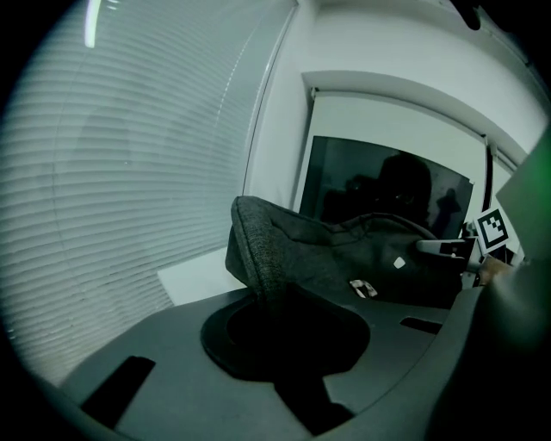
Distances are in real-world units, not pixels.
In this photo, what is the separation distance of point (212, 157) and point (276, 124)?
1.152ft

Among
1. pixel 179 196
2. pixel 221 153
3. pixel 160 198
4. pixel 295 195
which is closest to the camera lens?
pixel 160 198

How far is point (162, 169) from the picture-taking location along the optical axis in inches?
9.27

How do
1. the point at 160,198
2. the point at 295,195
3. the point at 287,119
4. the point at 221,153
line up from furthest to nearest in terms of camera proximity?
the point at 295,195 → the point at 287,119 → the point at 221,153 → the point at 160,198

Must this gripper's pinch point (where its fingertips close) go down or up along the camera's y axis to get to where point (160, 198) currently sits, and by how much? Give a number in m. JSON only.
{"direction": "up", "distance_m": 0.108}

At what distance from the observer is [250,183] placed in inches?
19.62

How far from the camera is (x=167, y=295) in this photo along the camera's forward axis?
250 mm

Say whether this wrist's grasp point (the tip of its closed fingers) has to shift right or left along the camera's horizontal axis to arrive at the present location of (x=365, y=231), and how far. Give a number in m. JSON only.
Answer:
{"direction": "right", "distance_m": 0.205}

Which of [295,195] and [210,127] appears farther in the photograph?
[295,195]

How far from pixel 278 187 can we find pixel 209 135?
1.395 feet

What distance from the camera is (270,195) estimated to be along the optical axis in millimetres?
642

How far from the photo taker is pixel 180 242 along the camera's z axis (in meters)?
0.332

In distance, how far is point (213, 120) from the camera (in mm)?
296

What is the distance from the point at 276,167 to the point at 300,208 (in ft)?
0.878

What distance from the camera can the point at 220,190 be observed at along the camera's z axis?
1.334 feet

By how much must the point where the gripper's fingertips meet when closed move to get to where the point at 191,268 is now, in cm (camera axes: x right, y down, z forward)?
(-27.3, 9.4, 23.6)

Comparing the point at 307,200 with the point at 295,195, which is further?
the point at 295,195

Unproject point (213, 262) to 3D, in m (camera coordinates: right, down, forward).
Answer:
(-0.213, 0.140, 0.398)

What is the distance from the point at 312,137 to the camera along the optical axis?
68.5 centimetres

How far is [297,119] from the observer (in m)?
0.628

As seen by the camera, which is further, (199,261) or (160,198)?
(199,261)

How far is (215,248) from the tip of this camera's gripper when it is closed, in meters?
0.422

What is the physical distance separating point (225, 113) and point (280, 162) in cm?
35.7

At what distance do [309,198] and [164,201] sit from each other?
44.3cm

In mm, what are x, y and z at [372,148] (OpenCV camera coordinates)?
(289, -220, 315)

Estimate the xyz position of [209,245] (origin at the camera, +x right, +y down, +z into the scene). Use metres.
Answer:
(-0.242, 0.087, 0.428)

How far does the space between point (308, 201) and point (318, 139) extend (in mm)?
219
